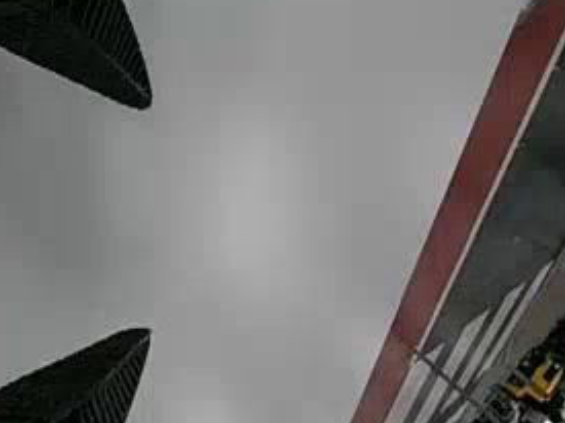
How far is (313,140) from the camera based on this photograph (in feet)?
1.063

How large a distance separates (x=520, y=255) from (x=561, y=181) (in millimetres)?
816

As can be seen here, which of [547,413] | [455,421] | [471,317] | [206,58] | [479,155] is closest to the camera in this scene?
[206,58]

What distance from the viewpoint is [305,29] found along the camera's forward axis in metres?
0.270

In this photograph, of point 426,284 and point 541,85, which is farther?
point 426,284

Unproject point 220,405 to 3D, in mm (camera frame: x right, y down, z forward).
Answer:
(-59, 190, 438)

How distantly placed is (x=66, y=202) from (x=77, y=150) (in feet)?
0.093

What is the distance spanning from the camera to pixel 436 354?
154.05 inches

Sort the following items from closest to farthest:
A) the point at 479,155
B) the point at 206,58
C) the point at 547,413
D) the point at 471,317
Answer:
the point at 206,58 → the point at 479,155 → the point at 471,317 → the point at 547,413

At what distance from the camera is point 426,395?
14.149ft

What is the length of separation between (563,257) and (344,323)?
6.231 metres

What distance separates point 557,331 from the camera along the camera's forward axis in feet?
26.891

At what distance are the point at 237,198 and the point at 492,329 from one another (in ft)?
17.560

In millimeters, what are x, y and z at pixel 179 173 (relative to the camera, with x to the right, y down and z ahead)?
(-59, -22, 268)

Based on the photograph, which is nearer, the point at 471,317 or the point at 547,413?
the point at 471,317

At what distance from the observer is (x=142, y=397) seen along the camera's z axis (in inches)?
13.94

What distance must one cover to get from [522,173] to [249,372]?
315.7 centimetres

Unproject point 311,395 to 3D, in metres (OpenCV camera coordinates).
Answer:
(0.037, 0.234, 0.560)

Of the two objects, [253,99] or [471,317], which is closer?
[253,99]

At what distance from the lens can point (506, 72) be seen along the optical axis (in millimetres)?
2192

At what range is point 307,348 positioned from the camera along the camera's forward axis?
0.487 metres

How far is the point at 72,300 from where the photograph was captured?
269 mm

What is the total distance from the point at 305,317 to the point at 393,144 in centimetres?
19.3
